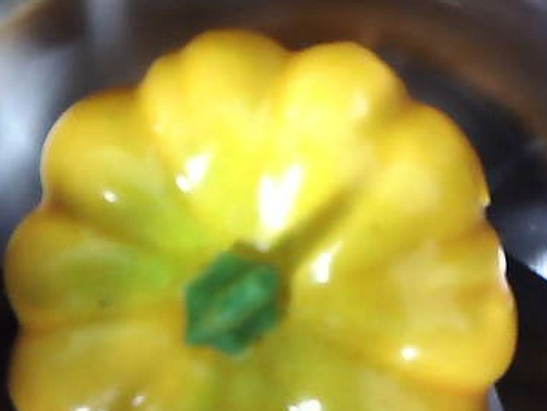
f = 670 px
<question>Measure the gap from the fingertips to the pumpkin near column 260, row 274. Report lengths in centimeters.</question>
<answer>4.2cm, roughly.</answer>
